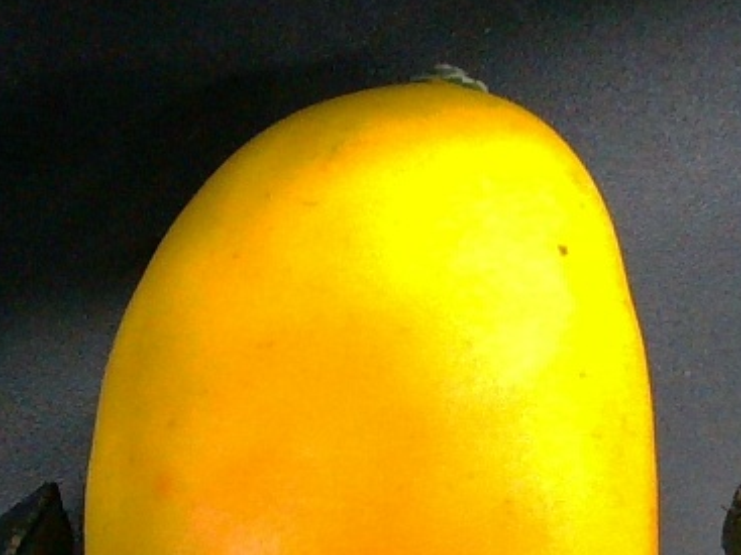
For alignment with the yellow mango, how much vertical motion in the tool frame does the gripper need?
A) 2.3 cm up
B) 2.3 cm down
A) 2.3 cm up

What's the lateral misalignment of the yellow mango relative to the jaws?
0.3 cm left.

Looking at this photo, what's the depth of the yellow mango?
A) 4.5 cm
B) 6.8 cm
B) 6.8 cm

